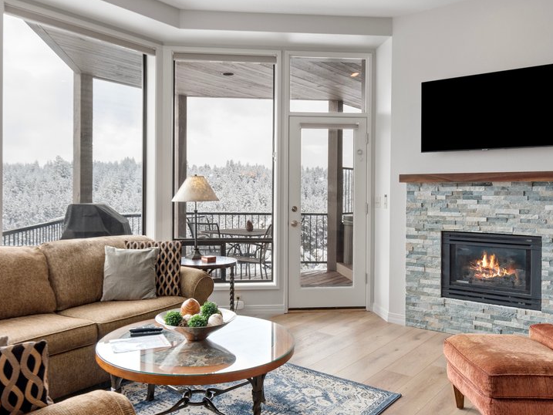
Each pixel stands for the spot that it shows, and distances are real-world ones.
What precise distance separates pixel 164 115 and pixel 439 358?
333 cm

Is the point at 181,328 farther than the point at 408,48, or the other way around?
the point at 408,48

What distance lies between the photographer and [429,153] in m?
4.75

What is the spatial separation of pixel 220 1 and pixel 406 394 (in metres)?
3.61

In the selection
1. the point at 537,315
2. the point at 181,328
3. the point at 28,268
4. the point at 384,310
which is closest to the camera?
the point at 181,328

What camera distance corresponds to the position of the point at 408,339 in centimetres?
432

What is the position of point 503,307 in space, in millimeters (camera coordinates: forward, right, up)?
(4350, 1954, -873)

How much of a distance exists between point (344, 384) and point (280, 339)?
890 mm

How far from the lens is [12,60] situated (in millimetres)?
3811

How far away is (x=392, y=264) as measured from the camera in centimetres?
493

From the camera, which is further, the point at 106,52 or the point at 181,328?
the point at 106,52

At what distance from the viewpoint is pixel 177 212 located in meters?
5.02

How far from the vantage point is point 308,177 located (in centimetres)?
530

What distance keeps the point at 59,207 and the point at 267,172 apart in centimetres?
211

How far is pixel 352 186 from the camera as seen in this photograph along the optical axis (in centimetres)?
534

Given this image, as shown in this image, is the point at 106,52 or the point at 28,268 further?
the point at 106,52

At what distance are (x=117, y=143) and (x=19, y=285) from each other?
183 centimetres

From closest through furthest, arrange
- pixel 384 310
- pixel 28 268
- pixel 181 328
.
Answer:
pixel 181 328 < pixel 28 268 < pixel 384 310

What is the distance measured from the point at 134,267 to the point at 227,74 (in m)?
2.46

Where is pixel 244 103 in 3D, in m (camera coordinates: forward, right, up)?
(5.26, -0.35, 1.07)

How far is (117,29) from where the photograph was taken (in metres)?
4.60

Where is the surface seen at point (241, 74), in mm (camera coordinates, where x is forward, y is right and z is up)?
(5264, -380, 1375)

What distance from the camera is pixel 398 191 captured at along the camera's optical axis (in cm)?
494
